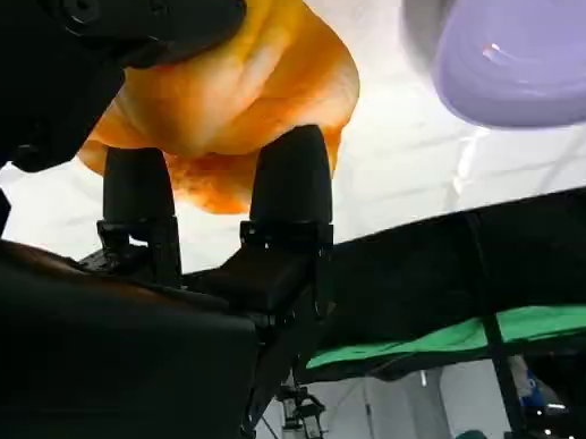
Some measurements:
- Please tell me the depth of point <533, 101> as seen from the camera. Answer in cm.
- About 25.5 cm
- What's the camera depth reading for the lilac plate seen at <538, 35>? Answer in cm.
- About 21.7 cm
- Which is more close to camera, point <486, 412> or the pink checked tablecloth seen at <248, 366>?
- There isn't a pink checked tablecloth in this view.
